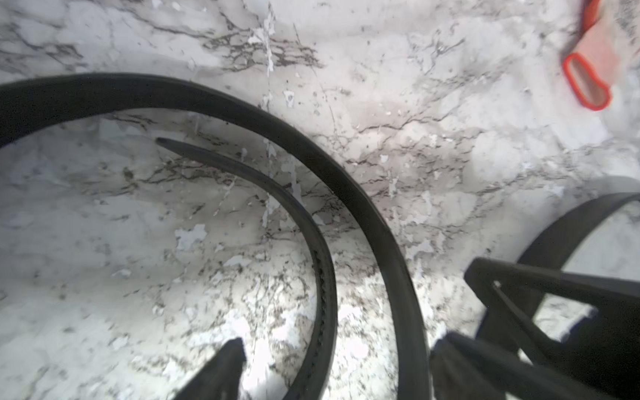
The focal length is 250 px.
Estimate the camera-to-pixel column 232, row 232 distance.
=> Its depth is about 15.0 cm.
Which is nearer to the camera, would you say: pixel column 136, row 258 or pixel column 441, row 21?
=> Closer: pixel column 136, row 258
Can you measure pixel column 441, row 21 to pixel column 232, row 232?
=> ~22.8 cm
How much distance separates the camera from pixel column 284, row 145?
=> The camera is 15.7 cm from pixel column 284, row 145.
